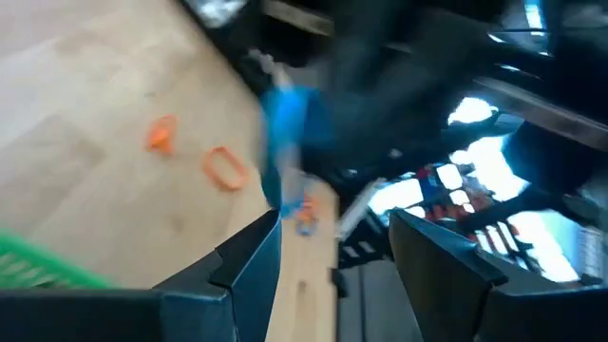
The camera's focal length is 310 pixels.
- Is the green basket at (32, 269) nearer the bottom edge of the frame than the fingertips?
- yes
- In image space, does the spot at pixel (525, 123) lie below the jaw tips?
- no
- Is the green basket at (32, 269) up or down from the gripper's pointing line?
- down
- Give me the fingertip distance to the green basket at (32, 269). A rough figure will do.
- ~157 mm
